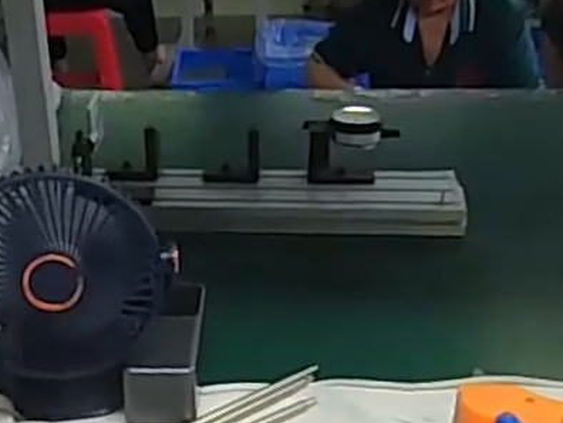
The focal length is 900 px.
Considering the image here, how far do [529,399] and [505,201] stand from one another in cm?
43.4

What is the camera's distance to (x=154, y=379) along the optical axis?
648 millimetres

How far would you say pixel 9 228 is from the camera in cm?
64.0

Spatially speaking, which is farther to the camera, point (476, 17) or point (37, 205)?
point (476, 17)

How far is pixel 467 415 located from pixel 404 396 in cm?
9.6

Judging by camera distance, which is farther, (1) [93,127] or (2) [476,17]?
(2) [476,17]

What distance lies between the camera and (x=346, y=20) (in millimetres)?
2324

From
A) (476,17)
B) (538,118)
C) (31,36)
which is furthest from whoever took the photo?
(476,17)

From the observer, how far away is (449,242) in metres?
0.940

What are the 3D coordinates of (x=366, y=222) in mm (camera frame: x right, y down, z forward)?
(89, 12, 954)

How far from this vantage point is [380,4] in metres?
2.251

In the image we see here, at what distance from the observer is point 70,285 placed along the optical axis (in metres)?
0.610

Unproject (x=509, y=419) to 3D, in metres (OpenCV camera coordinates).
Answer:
(0.147, 0.134, 0.587)

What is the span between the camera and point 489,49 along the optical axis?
7.304ft

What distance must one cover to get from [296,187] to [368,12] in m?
1.373

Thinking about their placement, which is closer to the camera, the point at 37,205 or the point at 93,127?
the point at 37,205

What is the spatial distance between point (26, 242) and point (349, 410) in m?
0.270

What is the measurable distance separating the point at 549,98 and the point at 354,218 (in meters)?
0.484

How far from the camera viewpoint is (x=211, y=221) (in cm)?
95.0

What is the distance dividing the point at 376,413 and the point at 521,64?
1710mm

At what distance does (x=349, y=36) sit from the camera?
233.1 centimetres

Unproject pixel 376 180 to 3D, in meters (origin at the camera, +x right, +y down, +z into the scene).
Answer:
(0.104, -0.034, 1.002)

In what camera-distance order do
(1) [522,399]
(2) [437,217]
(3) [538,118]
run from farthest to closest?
(3) [538,118] → (2) [437,217] → (1) [522,399]
